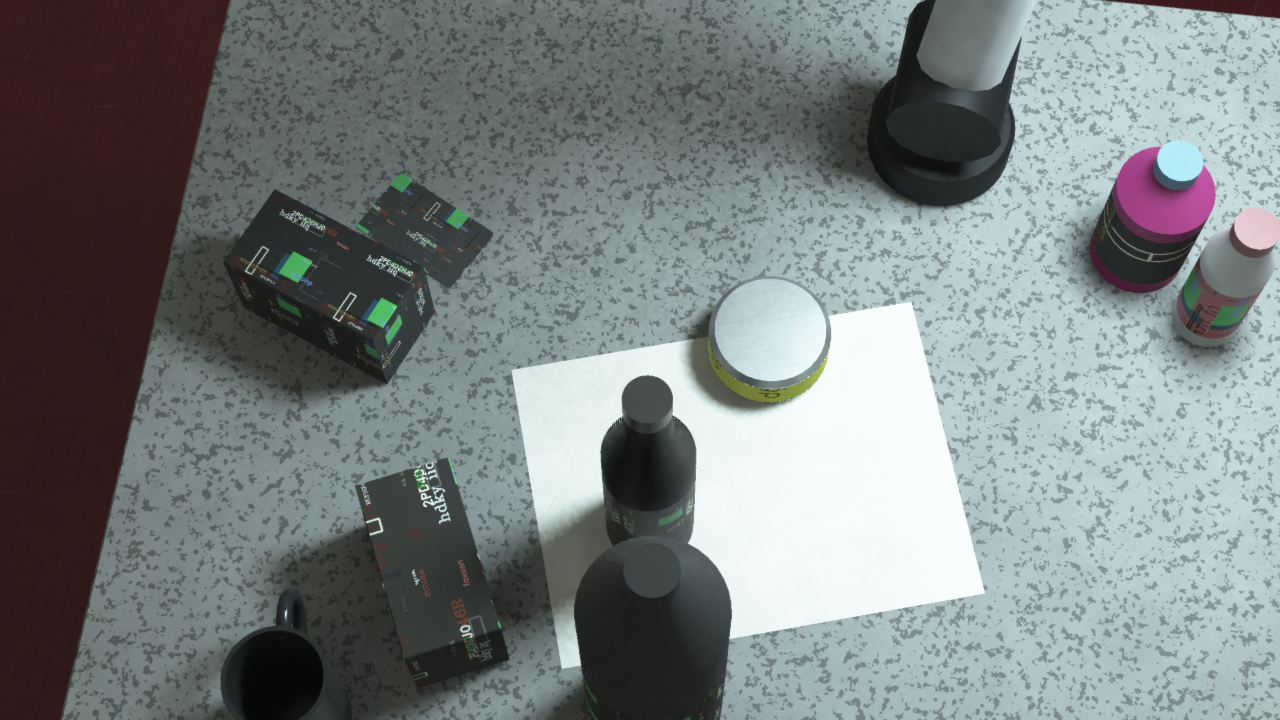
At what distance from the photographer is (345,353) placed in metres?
1.448

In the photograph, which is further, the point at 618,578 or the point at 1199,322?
the point at 1199,322

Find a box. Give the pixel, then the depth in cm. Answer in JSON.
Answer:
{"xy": [330, 286], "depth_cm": 140.5}

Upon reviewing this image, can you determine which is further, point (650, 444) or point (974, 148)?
point (974, 148)

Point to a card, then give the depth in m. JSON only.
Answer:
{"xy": [425, 230], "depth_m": 1.506}

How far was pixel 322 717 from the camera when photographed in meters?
1.289

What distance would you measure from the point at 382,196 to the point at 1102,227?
0.516 m

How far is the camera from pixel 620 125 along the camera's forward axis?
153.8cm

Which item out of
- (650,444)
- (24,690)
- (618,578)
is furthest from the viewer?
(24,690)

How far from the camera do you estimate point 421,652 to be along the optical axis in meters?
1.306

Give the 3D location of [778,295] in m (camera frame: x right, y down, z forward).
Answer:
(0.096, -0.045, 1.445)

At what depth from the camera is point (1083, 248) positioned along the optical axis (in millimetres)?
1496

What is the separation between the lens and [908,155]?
1.487 metres

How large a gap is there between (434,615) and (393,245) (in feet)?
1.021

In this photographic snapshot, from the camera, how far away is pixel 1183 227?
1.392 metres

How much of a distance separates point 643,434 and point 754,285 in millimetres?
260

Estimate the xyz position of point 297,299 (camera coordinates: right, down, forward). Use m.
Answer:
(-0.231, -0.041, 1.402)

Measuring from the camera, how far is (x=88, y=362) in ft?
7.723

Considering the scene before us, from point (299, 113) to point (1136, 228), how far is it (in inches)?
24.10
